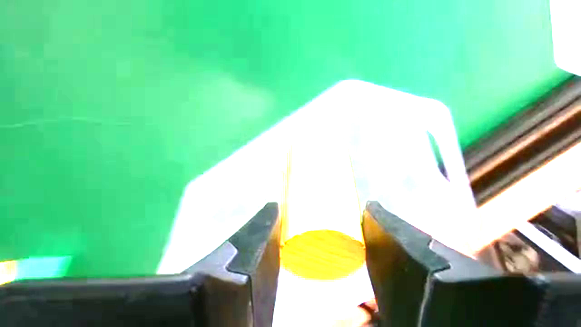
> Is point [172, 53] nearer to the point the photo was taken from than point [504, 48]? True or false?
True
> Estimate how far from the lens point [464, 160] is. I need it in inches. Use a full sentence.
In this image, the depth of point [464, 160] is roughly 11.6 inches.
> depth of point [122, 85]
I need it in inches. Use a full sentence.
The z-distance from the camera to point [122, 85] is 7.5 inches.
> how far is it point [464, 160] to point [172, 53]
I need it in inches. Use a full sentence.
The distance of point [464, 160] from point [172, 53] is about 11.0 inches.
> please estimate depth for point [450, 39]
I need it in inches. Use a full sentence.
In this image, the depth of point [450, 39] is roughly 9.1 inches.
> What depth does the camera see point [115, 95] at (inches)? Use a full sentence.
The distance from the camera to point [115, 95] is 7.6 inches.
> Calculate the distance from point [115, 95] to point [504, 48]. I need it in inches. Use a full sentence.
The distance separating point [115, 95] and point [504, 48] is roughly 12.1 inches.
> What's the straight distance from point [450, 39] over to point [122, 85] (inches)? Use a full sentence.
Point [122, 85] lies at a distance from point [450, 39] of about 9.6 inches.
